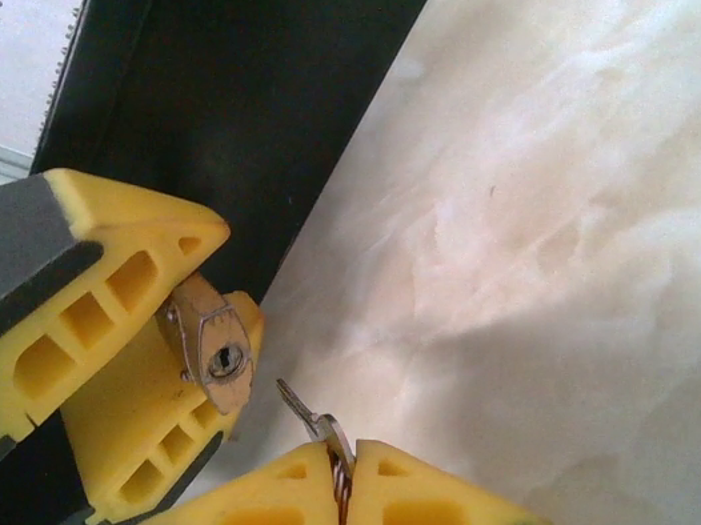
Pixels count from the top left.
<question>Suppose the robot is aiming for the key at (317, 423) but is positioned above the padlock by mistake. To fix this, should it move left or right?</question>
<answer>right</answer>
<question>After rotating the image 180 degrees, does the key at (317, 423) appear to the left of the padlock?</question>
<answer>yes</answer>
